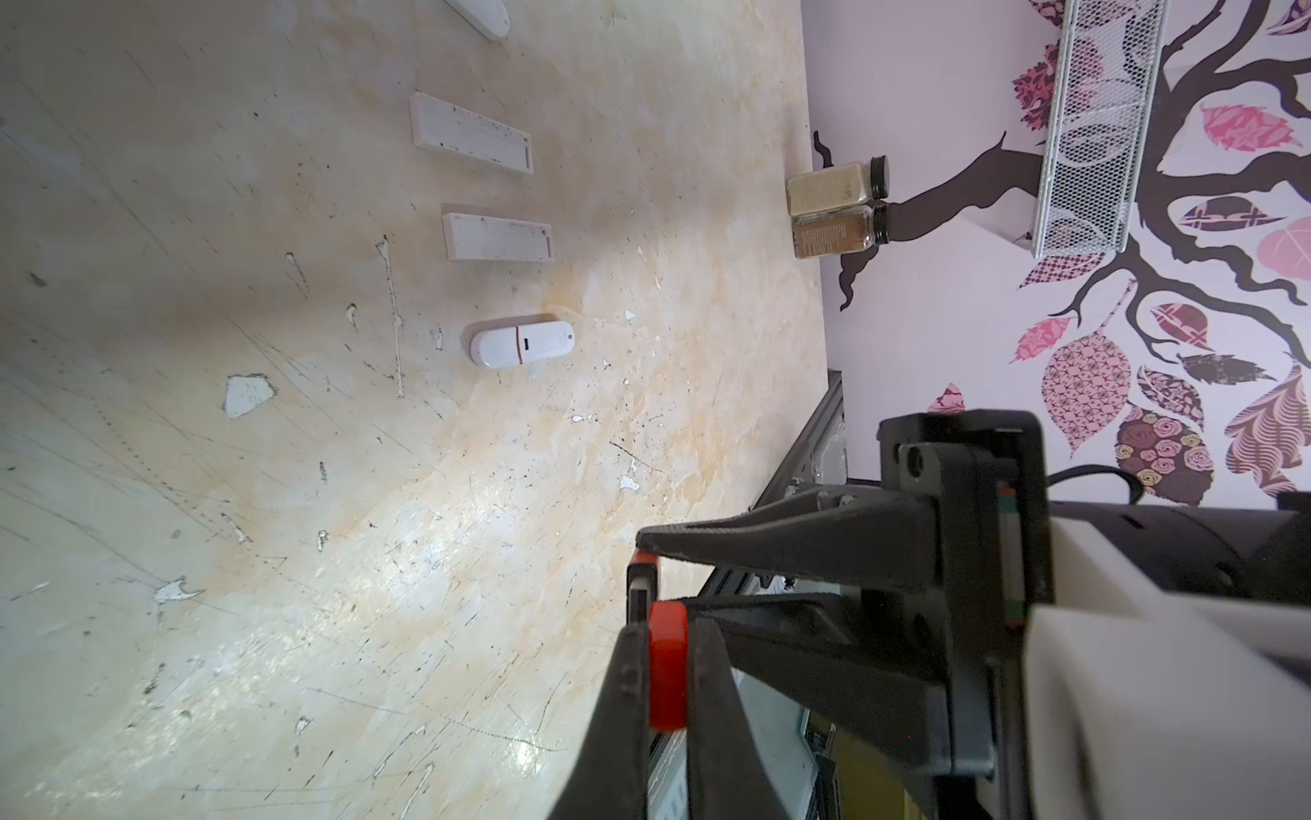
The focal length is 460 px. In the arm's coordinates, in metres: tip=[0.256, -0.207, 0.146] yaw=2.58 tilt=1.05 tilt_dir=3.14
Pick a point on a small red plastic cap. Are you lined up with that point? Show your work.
Small red plastic cap: at (666, 624)
Going straight down, the gripper lands at: (361, 541)
Offset right in the image ≈ -0.004 m
Offset up in the image ≈ 0.008 m (measured in the arm's xy plane; from this camera angle, the point appears below the landing spot)
Image right, in the arm's axes = (cos(yaw), sin(yaw)) = (cos(2.58), sin(2.58)) = (-0.846, 0.533)
Image up, in the arm's axes = (-sin(yaw), cos(yaw)) = (-0.533, -0.846)
Move = offset right × image right + offset up × image up = -0.004 × (-0.846, 0.533) + 0.008 × (-0.533, -0.846) = (-0.001, -0.009) m
Target = tip + move = (0.256, -0.207) + (-0.001, -0.009) = (0.255, -0.216) m
Distance to move = √((-0.001)² + (-0.009)²) = 0.009 m
Lined up (within 0.02 m)? 0.009 < 0.02, so yes
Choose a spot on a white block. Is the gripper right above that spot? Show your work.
White block: at (453, 129)
Going straight down, the gripper lands at: (361, 541)
Offset right in the image ≈ 0.030 m
Offset up in the image ≈ 0.156 m
Image right, in the arm's axes = (cos(yaw), sin(yaw)) = (cos(2.58), sin(2.58)) = (-0.846, 0.533)
Image up, in the arm's axes = (-sin(yaw), cos(yaw)) = (-0.533, -0.846)
Move = offset right × image right + offset up × image up = 0.030 × (-0.846, 0.533) + 0.156 × (-0.533, -0.846) = (-0.109, -0.116) m
Target = tip + move = (0.256, -0.207) + (-0.109, -0.116) = (0.147, -0.323) m
Distance to move = √((-0.109)² + (-0.116)²) = 0.159 m
Lined up (within 0.02 m)? 0.159 ≥ 0.02, so no
